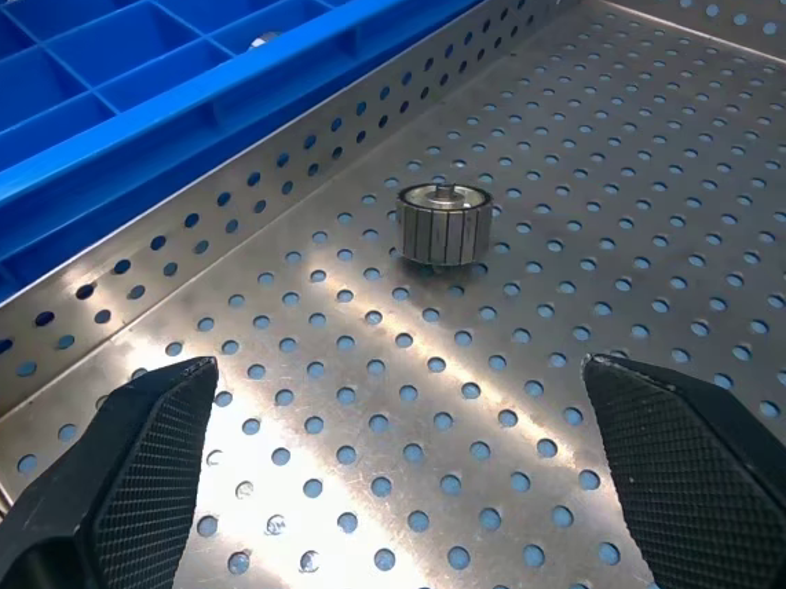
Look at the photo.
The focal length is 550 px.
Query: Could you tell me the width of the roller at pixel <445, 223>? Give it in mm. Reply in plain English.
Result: The physical width of the roller at pixel <445, 223> comes out to 36 millimetres.
